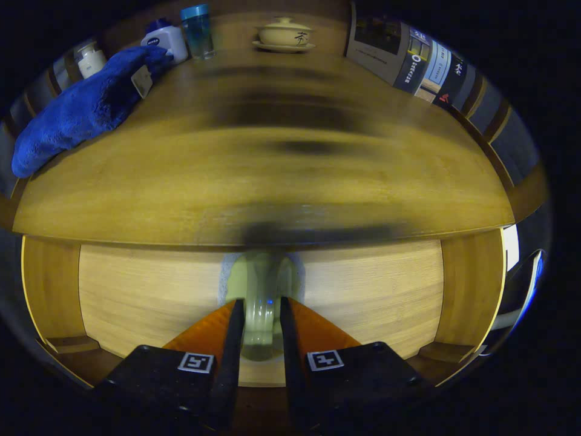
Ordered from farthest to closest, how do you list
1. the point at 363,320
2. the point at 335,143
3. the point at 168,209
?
the point at 335,143 > the point at 168,209 > the point at 363,320

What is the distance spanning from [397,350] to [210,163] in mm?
360

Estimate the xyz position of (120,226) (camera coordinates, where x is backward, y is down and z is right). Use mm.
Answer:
(-184, 10, -216)

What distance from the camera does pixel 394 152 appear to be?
262mm

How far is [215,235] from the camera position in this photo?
196mm

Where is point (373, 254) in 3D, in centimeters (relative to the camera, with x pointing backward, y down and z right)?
(-20.7, 4.5, 9.5)

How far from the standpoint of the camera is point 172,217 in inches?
7.78

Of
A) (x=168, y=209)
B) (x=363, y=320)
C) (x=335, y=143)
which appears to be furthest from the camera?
(x=335, y=143)

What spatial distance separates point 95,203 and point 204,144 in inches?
7.82

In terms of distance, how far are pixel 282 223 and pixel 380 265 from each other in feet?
0.406

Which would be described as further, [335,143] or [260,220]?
[335,143]

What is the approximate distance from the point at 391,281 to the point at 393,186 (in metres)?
0.138

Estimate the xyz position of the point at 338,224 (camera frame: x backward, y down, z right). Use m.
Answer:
(-0.213, 0.008, 0.052)

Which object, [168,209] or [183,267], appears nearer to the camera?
[183,267]

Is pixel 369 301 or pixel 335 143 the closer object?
pixel 369 301

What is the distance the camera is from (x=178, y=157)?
0.221 m

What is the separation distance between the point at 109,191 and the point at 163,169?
0.099 metres

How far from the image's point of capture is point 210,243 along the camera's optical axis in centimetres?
19.2

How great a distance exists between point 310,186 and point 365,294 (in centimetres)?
15.1

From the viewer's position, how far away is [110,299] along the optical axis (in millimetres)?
144

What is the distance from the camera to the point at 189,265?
0.593 feet

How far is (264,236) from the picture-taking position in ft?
0.653

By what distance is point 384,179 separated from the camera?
0.241 m
